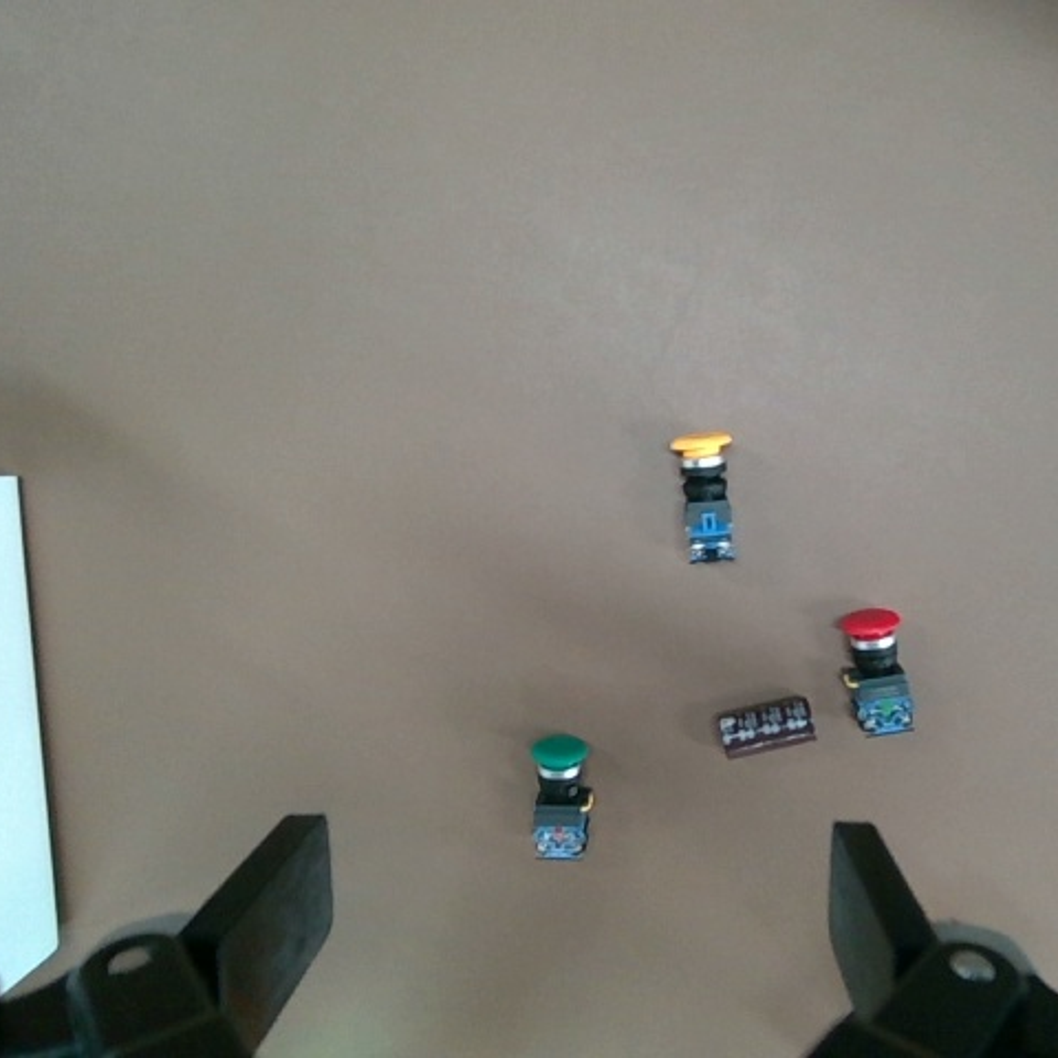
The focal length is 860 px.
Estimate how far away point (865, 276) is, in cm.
54.9
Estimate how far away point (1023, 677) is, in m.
0.57
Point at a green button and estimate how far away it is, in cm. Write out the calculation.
Location: (563, 750)
Endpoints: (532, 752), (587, 752)
Span in the image = 587 − 532 = 55 px
Actual span ≈ 3.7 cm
Depth = focal length × actual span ÷ span in the image = 860 × 3.7 ÷ 55 = 57.9 cm
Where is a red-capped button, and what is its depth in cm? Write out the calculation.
Location: (867, 627)
Endpoints: (840, 624), (898, 624)
Span in the image = 898 − 840 = 58 px
Actual span ≈ 3.6 cm
Depth = focal length × actual span ÷ span in the image = 860 × 3.6 ÷ 58 = 53.4 cm
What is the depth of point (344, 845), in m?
0.61
